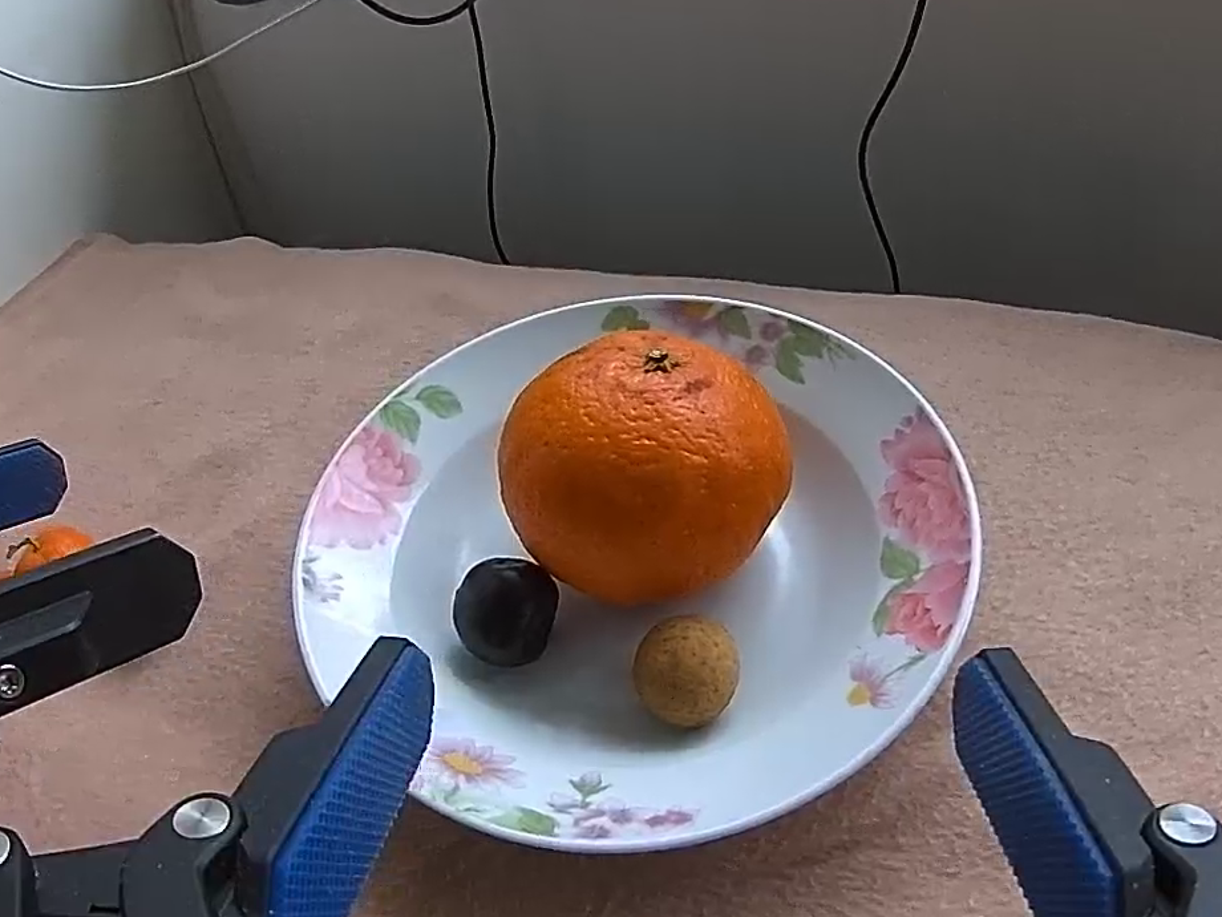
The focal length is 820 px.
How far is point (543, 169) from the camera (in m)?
0.469
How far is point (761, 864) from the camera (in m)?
0.167
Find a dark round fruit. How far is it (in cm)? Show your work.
Pixel: (506, 611)
Edge pixels: (487, 666), (520, 558)
Apparent span = sqrt((520 - 487)^2 + (666 - 558)^2) = 113 px
Actual span ≈ 2.9 cm
Distance from the camera = focal length * actual span / apparent span = 820 * 2.9 / 113 = 21.0 cm
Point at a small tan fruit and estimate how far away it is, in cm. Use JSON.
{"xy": [686, 671], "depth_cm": 18.1}
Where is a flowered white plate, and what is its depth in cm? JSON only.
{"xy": [929, 485], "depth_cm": 21.1}
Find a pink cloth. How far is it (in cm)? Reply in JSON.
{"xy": [1214, 665], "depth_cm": 19.1}
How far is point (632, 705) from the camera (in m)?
0.196
